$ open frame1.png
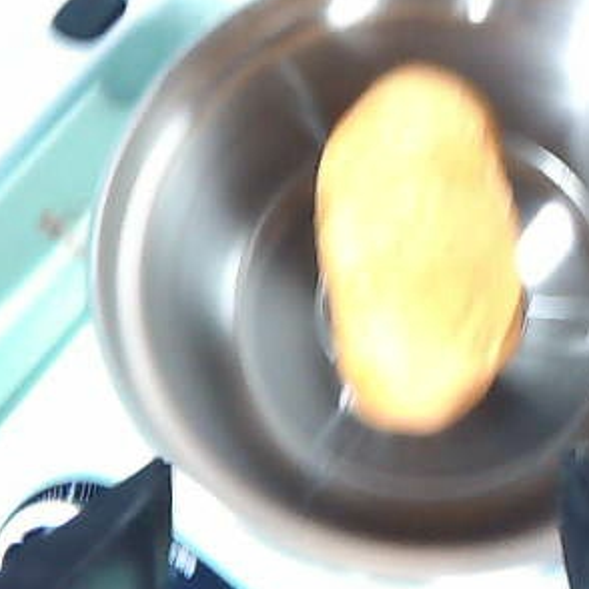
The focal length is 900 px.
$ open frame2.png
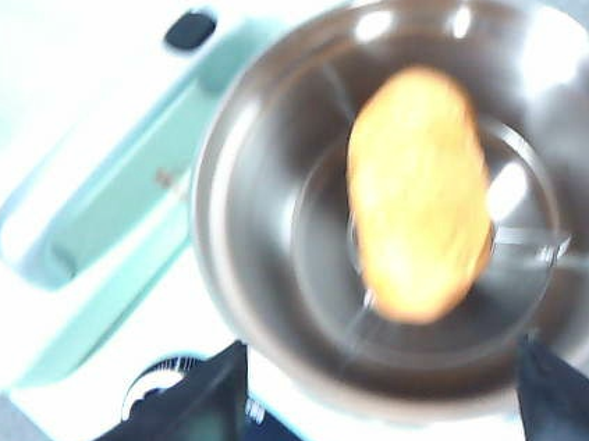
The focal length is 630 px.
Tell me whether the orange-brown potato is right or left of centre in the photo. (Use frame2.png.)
right
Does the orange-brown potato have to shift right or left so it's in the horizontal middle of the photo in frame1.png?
left
